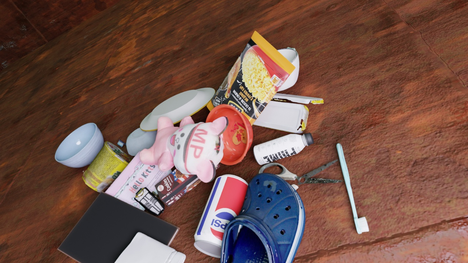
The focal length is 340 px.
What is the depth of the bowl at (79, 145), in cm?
101.2
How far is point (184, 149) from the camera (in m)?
0.67
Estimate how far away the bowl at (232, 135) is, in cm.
72.1
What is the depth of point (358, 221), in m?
0.54
